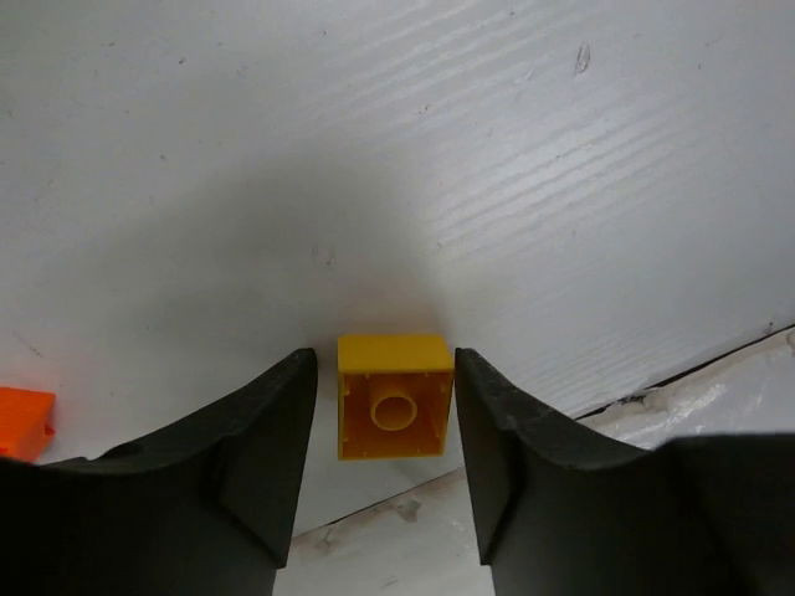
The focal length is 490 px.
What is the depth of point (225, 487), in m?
0.073
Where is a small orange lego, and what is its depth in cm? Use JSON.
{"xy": [395, 378], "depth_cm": 13.6}
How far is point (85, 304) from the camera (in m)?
0.134
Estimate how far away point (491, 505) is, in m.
0.089
